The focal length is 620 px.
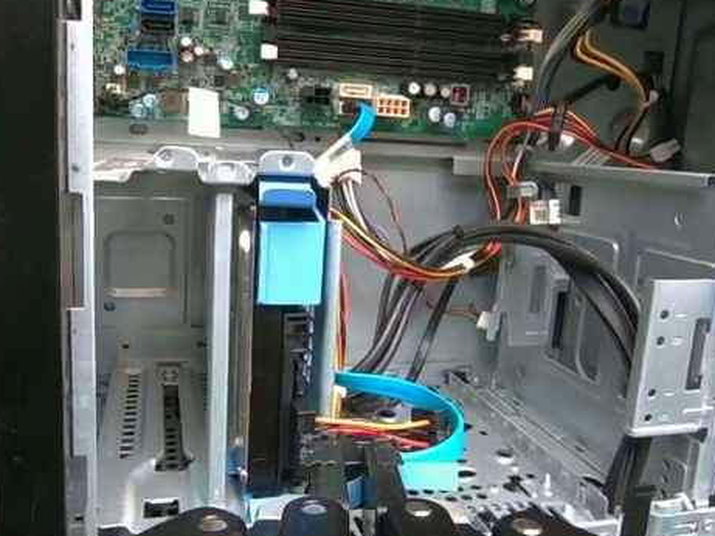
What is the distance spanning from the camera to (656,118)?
1.329 feet

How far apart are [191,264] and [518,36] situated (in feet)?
0.733

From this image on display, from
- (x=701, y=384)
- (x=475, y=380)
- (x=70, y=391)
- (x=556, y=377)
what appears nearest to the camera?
(x=70, y=391)

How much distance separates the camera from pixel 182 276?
342mm

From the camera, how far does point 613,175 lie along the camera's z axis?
296mm

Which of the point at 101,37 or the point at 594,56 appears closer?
the point at 101,37

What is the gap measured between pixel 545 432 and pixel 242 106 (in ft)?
0.783

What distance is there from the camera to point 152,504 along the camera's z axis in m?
0.215

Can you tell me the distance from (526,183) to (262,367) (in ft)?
0.665

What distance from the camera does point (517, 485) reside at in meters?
0.288

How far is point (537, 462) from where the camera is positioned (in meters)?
0.303

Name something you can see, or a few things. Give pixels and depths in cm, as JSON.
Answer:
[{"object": "disk", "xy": [275, 394], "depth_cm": 20.9}]

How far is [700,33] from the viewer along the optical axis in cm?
39.1

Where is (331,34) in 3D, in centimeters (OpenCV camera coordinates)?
(-1.4, -12.4, 32.2)

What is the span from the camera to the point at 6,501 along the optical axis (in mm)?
166

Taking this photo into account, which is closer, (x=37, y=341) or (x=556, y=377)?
(x=37, y=341)

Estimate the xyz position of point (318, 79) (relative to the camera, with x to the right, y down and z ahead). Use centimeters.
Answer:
(-2.1, -10.2, 32.7)

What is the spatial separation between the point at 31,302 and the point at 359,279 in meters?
0.231
